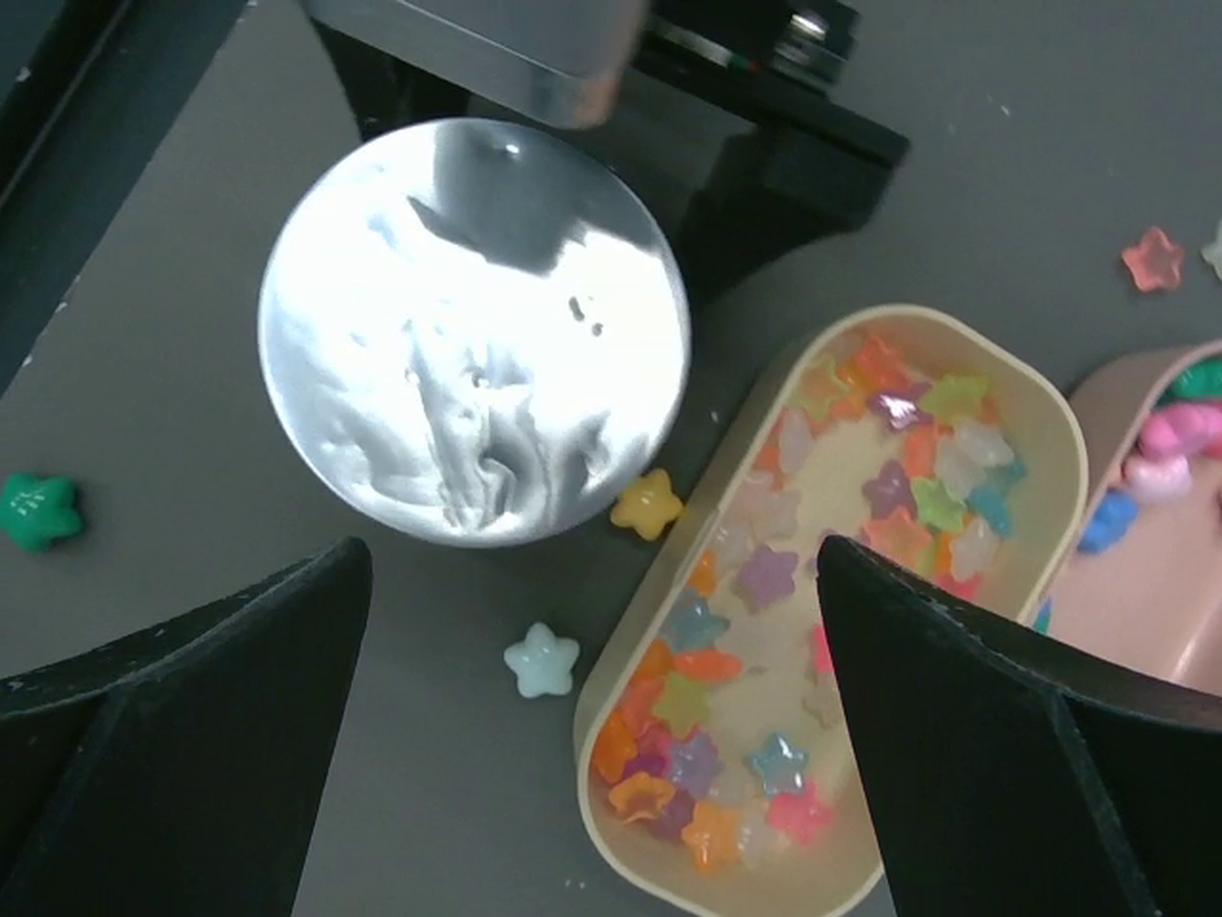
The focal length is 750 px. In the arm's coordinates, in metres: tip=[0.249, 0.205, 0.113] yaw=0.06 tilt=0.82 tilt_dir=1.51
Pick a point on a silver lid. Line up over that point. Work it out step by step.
Silver lid: at (478, 335)
Going straight down, the gripper lands at: (557, 507)
Gap right in the image ≈ -0.022 m
Gap up in the image ≈ 0.045 m
Image right, in the arm's axes = (cos(yaw), sin(yaw)) = (cos(0.06), sin(0.06)) = (0.998, 0.060)
Image up, in the arm's axes = (-sin(yaw), cos(yaw)) = (-0.060, 0.998)
Move = gap right × image right + gap up × image up = -0.022 × (0.998, 0.060) + 0.045 × (-0.060, 0.998) = (-0.025, 0.044) m
New position = tip + move = (0.249, 0.205) + (-0.025, 0.044) = (0.224, 0.249) m
Distance to move = √((-0.025)² + 0.044²) = 0.051 m
Lined up to begin with (within 0.02 m)? 0.051 ≥ 0.02, so no
